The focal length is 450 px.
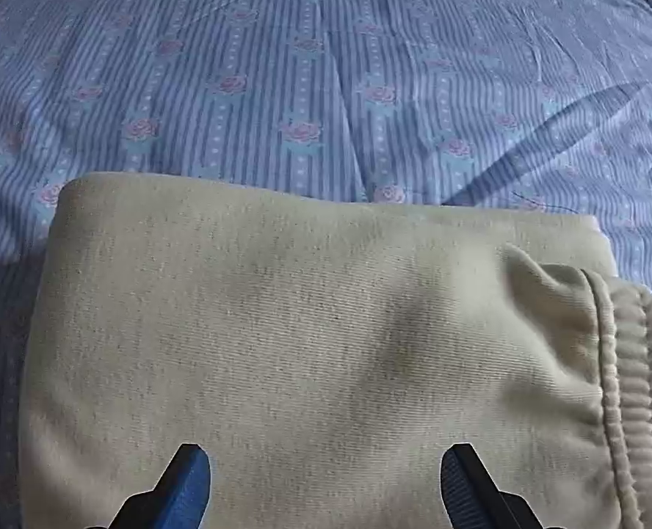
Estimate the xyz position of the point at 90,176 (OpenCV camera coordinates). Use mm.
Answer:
(-105, -43, 182)

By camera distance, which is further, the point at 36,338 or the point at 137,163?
the point at 137,163

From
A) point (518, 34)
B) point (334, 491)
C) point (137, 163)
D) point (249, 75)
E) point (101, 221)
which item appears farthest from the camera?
point (518, 34)

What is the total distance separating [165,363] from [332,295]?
0.068 meters

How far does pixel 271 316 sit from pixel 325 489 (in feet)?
0.220

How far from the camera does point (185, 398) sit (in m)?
0.150

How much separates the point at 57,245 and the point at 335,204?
12.2 centimetres

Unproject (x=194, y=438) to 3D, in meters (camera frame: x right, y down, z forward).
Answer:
(-0.047, 0.060, 0.146)

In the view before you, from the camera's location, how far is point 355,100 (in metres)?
0.299

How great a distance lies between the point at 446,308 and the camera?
0.588ft

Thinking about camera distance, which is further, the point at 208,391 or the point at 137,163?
the point at 137,163

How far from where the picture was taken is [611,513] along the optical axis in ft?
0.500

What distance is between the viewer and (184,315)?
0.522 ft

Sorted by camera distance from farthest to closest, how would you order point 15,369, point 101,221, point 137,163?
point 137,163 → point 15,369 → point 101,221

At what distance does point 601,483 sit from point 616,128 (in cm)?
34.4

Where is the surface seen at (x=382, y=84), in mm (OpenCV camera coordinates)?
(40, -132, 310)

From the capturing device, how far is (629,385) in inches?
7.17

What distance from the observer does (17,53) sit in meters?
0.294

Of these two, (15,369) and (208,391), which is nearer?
(208,391)

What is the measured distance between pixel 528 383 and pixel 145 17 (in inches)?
15.02

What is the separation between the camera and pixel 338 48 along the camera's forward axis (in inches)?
12.62

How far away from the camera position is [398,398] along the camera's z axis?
16.4cm

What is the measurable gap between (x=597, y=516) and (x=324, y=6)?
1.339 feet
